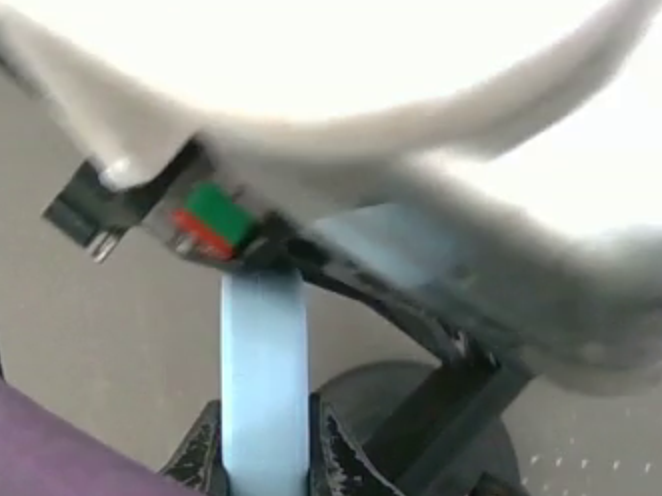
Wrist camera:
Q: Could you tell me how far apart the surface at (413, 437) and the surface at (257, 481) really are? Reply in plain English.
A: The distance is about 9.7 cm.
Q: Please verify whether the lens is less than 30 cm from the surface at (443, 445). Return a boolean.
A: true
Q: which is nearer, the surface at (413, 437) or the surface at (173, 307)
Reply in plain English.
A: Looks like the surface at (413, 437).
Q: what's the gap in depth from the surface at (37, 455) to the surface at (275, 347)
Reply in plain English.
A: 3.5 cm.
